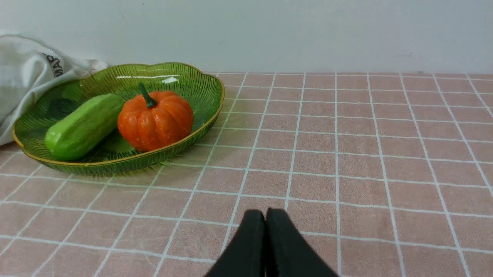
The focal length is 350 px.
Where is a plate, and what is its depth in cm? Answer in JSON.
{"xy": [178, 80], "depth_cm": 51.3}
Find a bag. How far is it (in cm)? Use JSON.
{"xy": [36, 67], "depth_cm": 46.2}
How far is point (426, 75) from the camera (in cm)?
53.5
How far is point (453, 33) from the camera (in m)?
0.50
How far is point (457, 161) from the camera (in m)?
0.36
